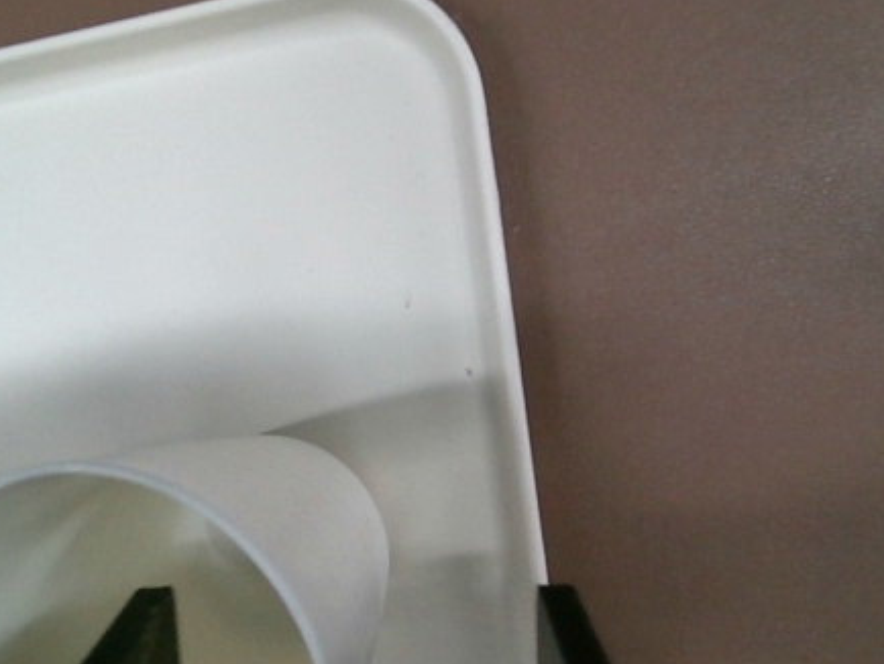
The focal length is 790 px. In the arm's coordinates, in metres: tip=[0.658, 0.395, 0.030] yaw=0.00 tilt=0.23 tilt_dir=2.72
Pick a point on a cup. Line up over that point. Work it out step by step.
Cup: at (298, 536)
Where the gripper would land: (369, 587)
Offset right in the image ≈ 0.000 m
Offset up in the image ≈ 0.025 m
Image right, in the arm's axes = (cos(yaw), sin(yaw)) = (cos(0.00), sin(0.00)) = (1.000, 0.000)
Image up, in the arm's axes = (-sin(yaw), cos(yaw)) = (0.000, 1.000)
Move = offset right × image right + offset up × image up = 0.000 × (1.000, 0.000) + 0.025 × (0.000, 1.000) = (0.000, 0.025) m
Goal = tip + move = (0.658, 0.395) + (0.000, 0.025) = (0.658, 0.420) m
Length of the move = √(0.000² + 0.025²) = 0.025 m
Lined up already (within 0.02 m)? 0.025 ≥ 0.02, so no
